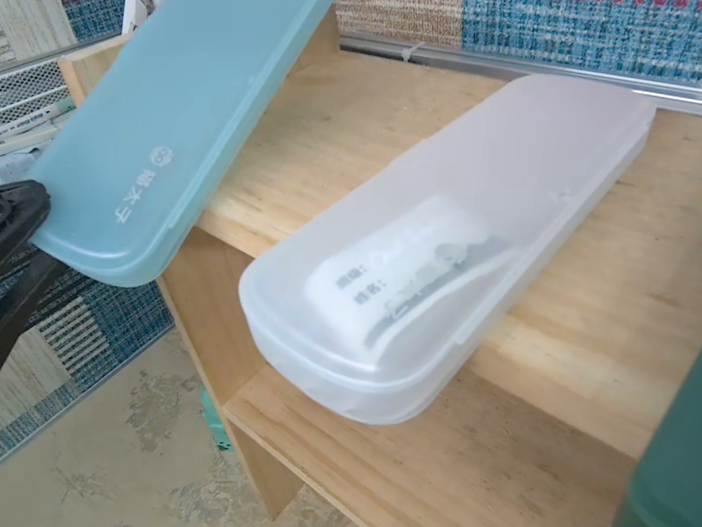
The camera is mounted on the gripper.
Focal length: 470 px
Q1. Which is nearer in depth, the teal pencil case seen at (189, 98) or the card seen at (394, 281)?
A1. card

